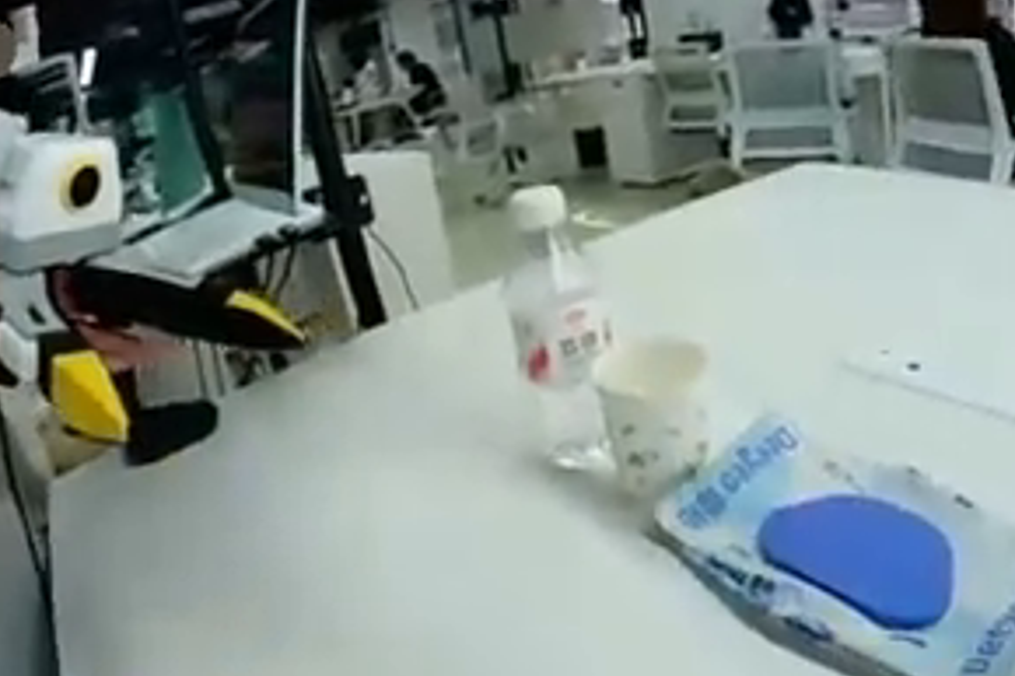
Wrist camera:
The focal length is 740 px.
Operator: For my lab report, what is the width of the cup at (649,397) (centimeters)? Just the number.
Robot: 5.3
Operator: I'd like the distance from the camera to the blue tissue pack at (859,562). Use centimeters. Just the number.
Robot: 33.5
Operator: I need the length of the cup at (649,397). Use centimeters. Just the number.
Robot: 9.2
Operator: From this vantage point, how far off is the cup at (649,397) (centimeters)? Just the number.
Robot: 38.4
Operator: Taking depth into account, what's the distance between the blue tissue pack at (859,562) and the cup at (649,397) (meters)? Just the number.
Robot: 0.137
